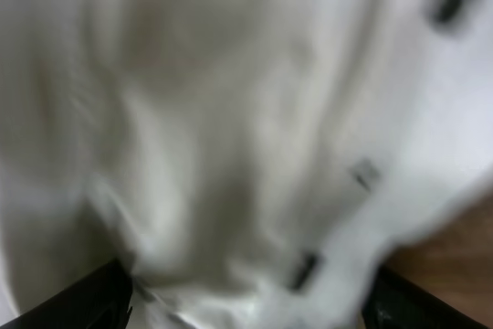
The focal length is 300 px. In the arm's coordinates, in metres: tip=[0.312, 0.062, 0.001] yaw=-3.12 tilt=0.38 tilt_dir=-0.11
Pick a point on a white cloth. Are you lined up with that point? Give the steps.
White cloth: at (197, 113)
Where the gripper would land: (250, 272)
Offset right in the picture: about -0.013 m
Offset up in the picture: about 0.050 m
Picture right, in the arm's axes = (cos(yaw), sin(yaw)) = (cos(-3.12), sin(-3.12)) = (-1.000, -0.022)
Picture up, in the arm's axes = (-sin(yaw), cos(yaw)) = (0.022, -1.000)
Move = offset right * picture right + offset up * picture up = -0.013 * (-1.000, -0.022) + 0.050 * (0.022, -1.000) = (0.014, -0.050) m
Goal = tip + move = (0.312, 0.062) + (0.014, -0.050) = (0.326, 0.012) m
Distance to move = sqrt(0.014^2 + (-0.050)^2) = 0.052 m
Lined up (within 0.02 m)? 0.052 >= 0.02, so no
